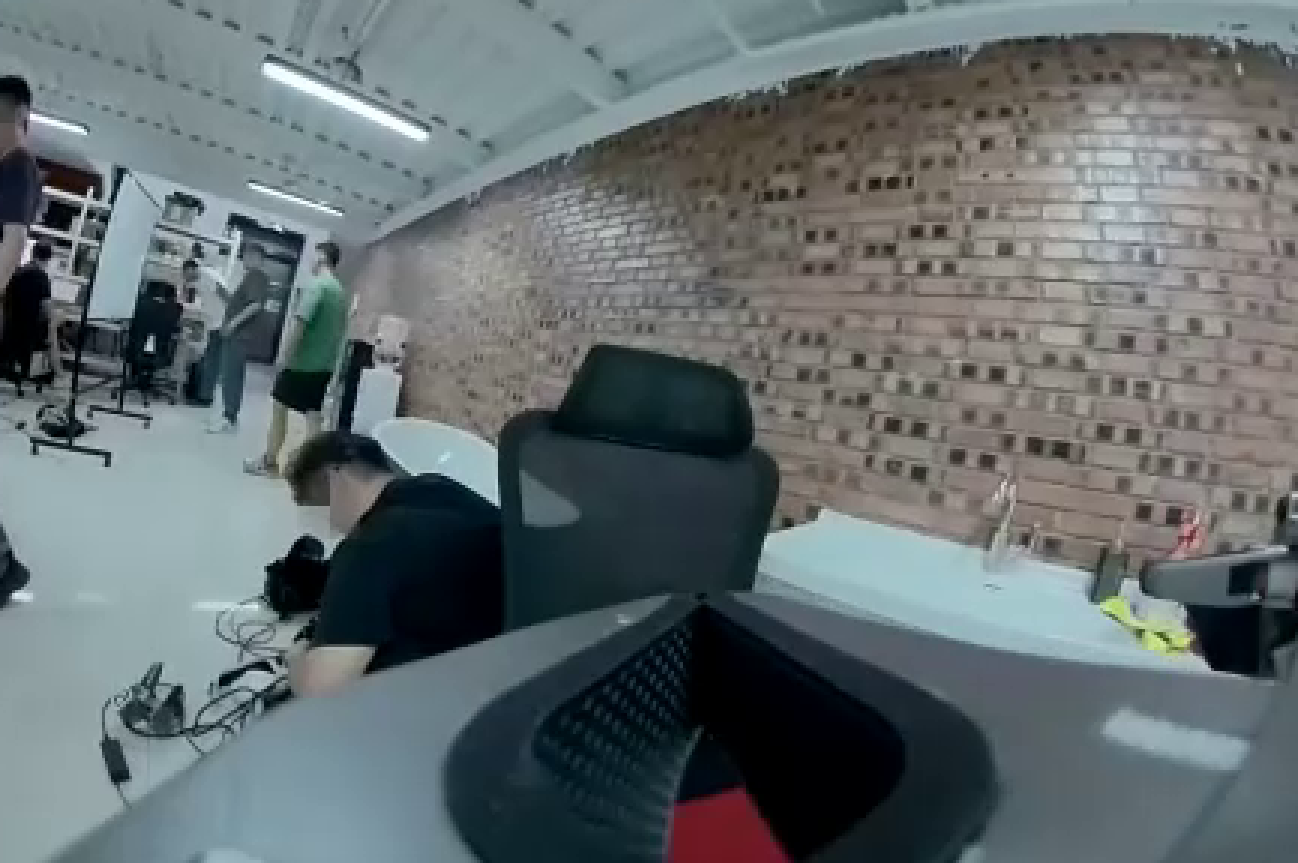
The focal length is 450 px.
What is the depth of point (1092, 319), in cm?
94.0
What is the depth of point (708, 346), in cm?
167.7
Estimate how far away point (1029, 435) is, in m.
1.005
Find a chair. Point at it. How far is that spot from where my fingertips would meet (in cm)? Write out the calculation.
Where the fingertips would meet: pixel (717, 589), depth ≈ 11.0 cm
Chair: pixel (640, 474), depth ≈ 76.4 cm
Ahead = object depth - fingertip depth = 76.4 - 11.0 = 65.4 cm
Right of the fingertips ≈ -8.7 cm
Down from the fingertips ≈ 10.9 cm
Total distance = sqrt(ahead^2 + right^2 + down^2) = sqrt(65.4^2 + (-8.7)^2 + 10.9^2) = 66.9 cm
